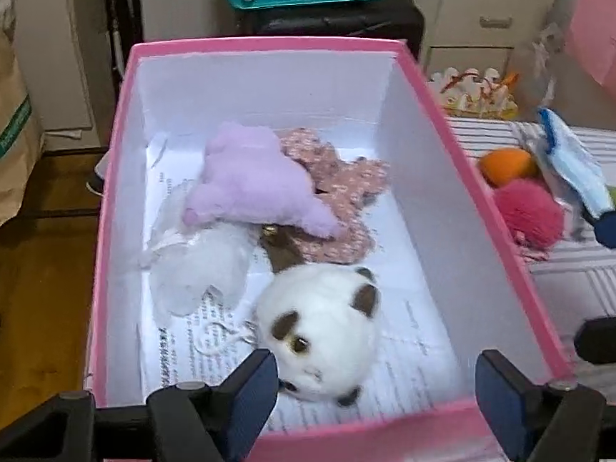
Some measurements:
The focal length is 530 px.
(1) To approach the lilac plush seen at (251, 183) from the side facing the orange ball seen at (506, 164), do I come in from the right or left, in the camera view?
A. left
B. right
Solution: B
(2) Cutting a taut straight cable from the camera to each object, which object, the orange ball seen at (506, 164) or the white plush toy seen at (315, 315), gets the shorter cable?
A. the orange ball
B. the white plush toy
Solution: B
(3) Sweeping the orange ball seen at (506, 164) away from the lilac plush seen at (251, 183) means moving it which way in the image, right or left?
A. right
B. left
Solution: A
